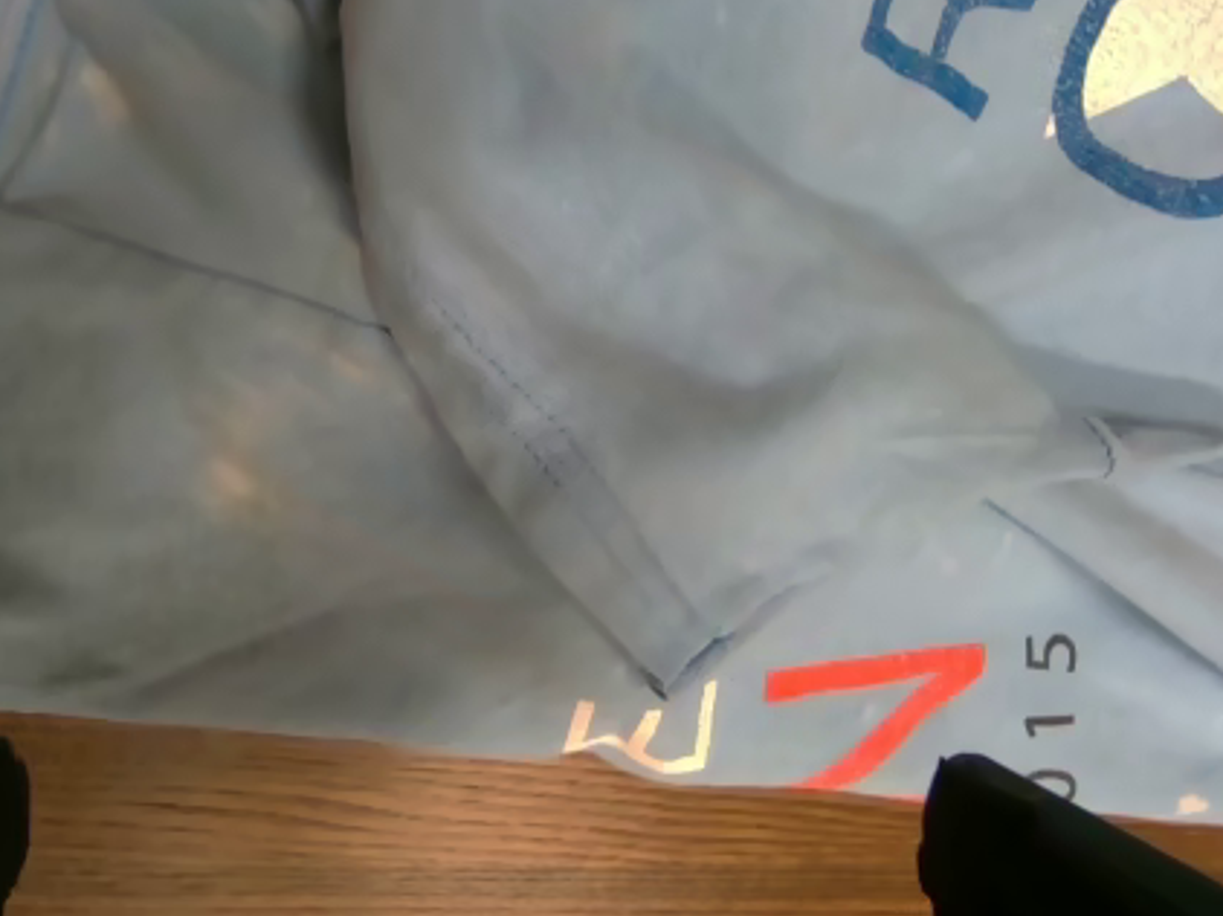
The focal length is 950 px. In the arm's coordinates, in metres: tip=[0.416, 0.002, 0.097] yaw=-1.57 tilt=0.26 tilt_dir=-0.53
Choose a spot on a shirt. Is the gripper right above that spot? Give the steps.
Shirt: pixel (424, 366)
Going straight down, the gripper lands at: (408, 499)
Gap right in the image ≈ 0.003 m
Gap up in the image ≈ 0.028 m
Image right, in the arm's axes = (cos(yaw), sin(yaw)) = (cos(-1.57), sin(-1.57)) = (0.001, -1.000)
Image up, in the arm's axes = (-sin(yaw), cos(yaw)) = (1.000, 0.001)
Move = gap right × image right + gap up × image up = 0.003 × (0.001, -1.000) + 0.028 × (1.000, 0.001) = (0.028, -0.003) m
New position = tip + move = (0.416, 0.002) + (0.028, -0.003) = (0.444, -0.001) m
Distance to move = √(0.028² + (-0.003)²) = 0.028 m
Lined up (within 0.02 m)? 0.028 ≥ 0.02, so no
